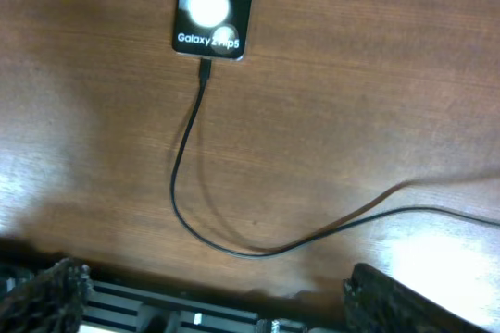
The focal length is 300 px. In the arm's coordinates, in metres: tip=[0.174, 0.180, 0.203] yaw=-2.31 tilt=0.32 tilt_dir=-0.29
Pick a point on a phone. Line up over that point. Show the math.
Phone: at (210, 27)
Spot straight below the gripper: (251, 170)
Offset right in the image ≈ -0.041 m
Offset up in the image ≈ 0.139 m
Image right, in the arm's axes = (cos(yaw), sin(yaw)) = (cos(-2.31), sin(-2.31)) = (-0.674, -0.739)
Image up, in the arm's axes = (-sin(yaw), cos(yaw)) = (0.739, -0.674)
Move = offset right · image right + offset up · image up = -0.041 · (-0.674, -0.739) + 0.139 · (0.739, -0.674) = (0.130, -0.063) m
Target = tip + move = (0.174, 0.180) + (0.130, -0.063) = (0.304, 0.117) m
Distance to move = √(0.130² + (-0.063)²) = 0.144 m
Lined up before the move (within 0.02 m)? 0.144 ≥ 0.02, so no
